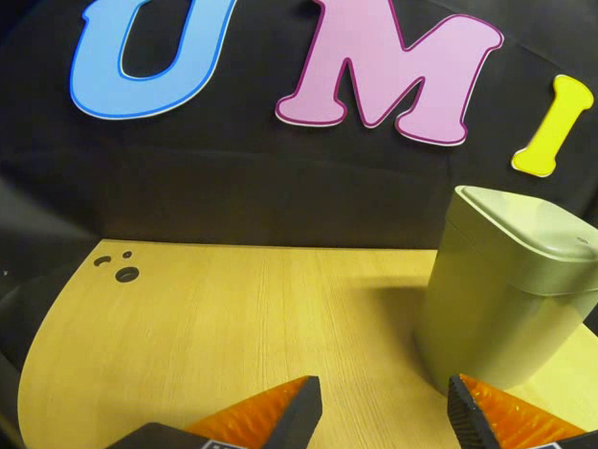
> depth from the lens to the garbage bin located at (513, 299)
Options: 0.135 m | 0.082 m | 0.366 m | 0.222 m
0.222 m
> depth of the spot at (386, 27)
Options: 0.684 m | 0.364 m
0.364 m
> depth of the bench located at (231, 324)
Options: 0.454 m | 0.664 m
0.454 m
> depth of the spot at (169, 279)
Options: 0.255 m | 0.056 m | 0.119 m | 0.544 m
0.544 m
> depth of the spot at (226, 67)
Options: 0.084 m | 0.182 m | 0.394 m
0.394 m
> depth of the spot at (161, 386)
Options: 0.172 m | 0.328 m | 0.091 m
0.328 m
